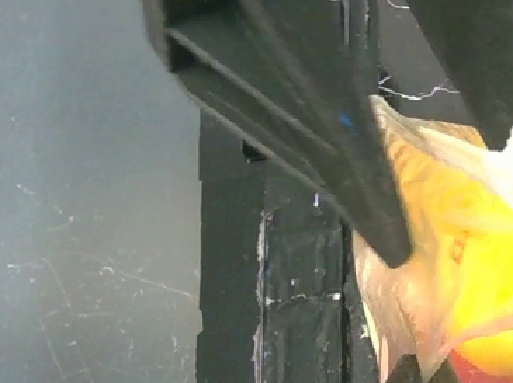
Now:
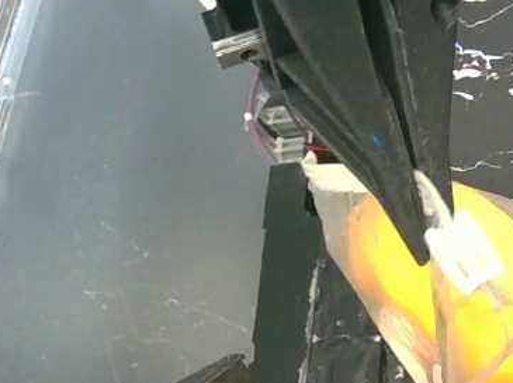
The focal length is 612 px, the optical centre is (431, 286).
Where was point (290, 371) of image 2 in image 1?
[243, 339]
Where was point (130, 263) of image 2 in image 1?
[54, 229]
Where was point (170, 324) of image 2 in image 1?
[107, 295]
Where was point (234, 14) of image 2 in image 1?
moved
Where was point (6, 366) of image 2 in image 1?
out of view
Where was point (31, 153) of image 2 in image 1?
out of view
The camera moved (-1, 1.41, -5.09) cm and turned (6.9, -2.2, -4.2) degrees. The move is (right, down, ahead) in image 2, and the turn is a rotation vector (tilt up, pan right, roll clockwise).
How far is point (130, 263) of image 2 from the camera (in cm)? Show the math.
Match in image 1: (54, 229)
Lens distortion: small
Corrected for the turn = (54, 229) rotated by (-6.9, 2.2, 4.2) degrees = (90, 277)
Disparity in x = 90 - 130 = -40 px
Pixels from centre = 90 - 431 = -341 px
Depth = (focal length * move right - pixels from centre * move ahead) / disparity = (612 * (-1) - (-341) * (-5.09)) / (-40) = (-612 - 1735.69) / (-40) = -2347.69 / (-40) = 58.7 cm
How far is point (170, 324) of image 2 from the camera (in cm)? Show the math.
Match in image 1: (107, 295)
Lens distortion: small
Corrected for the turn = (107, 295) rotated by (-6.9, 2.2, 4.2) degrees = (132, 346)
Disparity in x = 132 - 170 = -38 px
Pixels from centre = 132 - 431 = -299 px
Depth = (focal length * move right - pixels from centre * move ahead) / disparity = (612 * (-1) - (-299) * (-5.09)) / (-38) = (-612 - 1521.91) / (-38) = -2133.91 / (-38) = 56.2 cm
